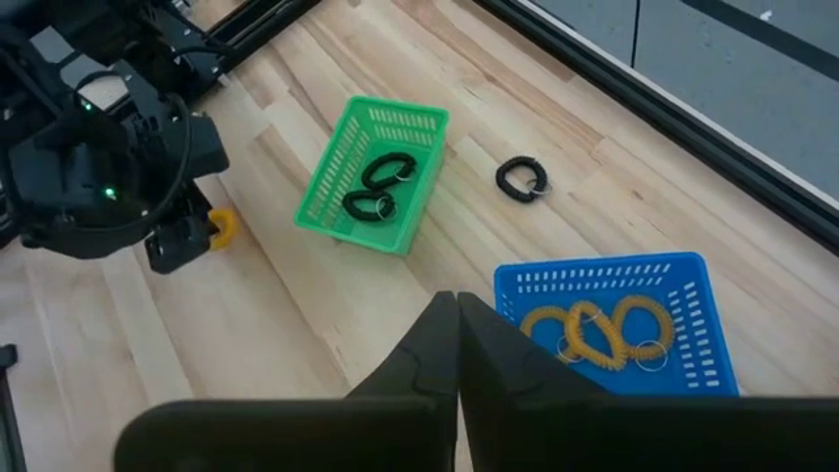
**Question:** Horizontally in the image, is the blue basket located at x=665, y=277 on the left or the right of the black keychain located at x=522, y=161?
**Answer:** Right.

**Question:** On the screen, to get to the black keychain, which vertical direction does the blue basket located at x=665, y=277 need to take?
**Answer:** Up.

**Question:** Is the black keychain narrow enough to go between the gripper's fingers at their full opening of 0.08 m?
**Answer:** Yes.

